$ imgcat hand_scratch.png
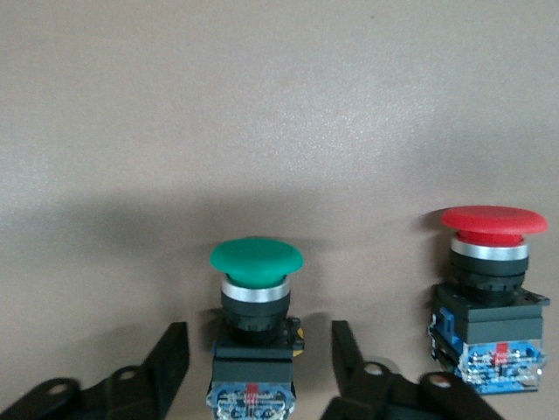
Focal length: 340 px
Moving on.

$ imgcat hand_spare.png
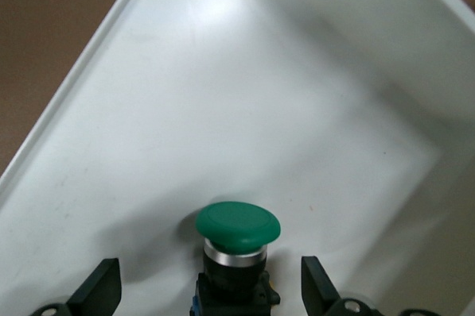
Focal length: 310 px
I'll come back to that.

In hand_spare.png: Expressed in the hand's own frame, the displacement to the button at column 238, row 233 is 1.4 cm to the right, 2.5 cm up and 2.2 cm back.
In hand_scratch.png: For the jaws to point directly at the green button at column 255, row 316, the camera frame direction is up.
